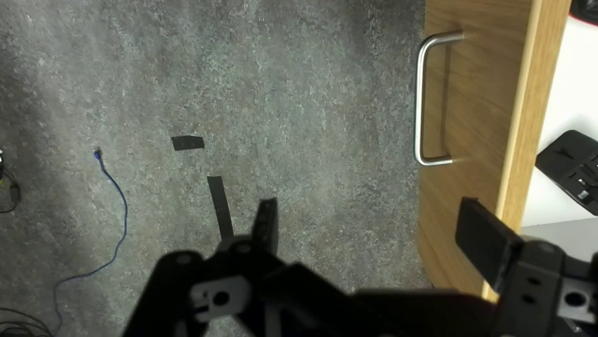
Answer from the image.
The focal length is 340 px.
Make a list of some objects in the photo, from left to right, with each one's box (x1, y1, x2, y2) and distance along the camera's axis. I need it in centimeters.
- black cable: [0, 167, 21, 214]; 118.3 cm
- black tape strip: [171, 135, 204, 151]; 111.6 cm
- black tape strip: [207, 176, 234, 239]; 120.0 cm
- wooden drawer: [416, 0, 570, 297]; 22.2 cm
- black plastic device: [535, 130, 598, 215]; 32.0 cm

